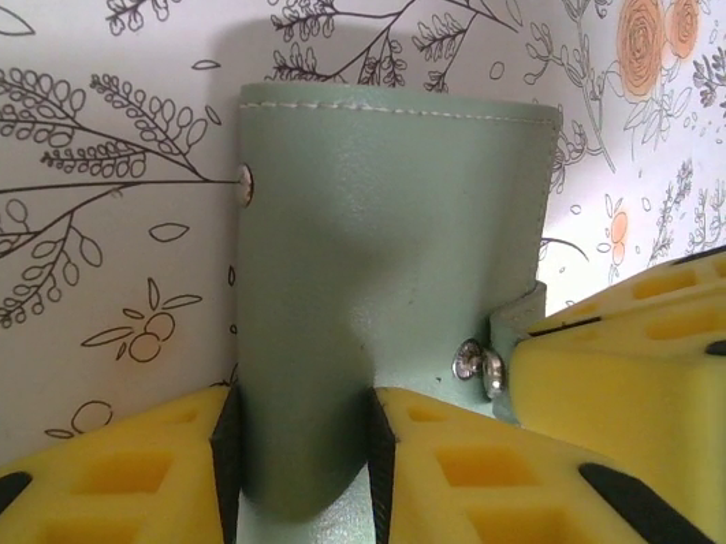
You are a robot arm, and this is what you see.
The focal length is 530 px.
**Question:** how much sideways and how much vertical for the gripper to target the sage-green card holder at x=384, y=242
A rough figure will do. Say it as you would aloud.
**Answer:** one centimetre to the right / three centimetres up

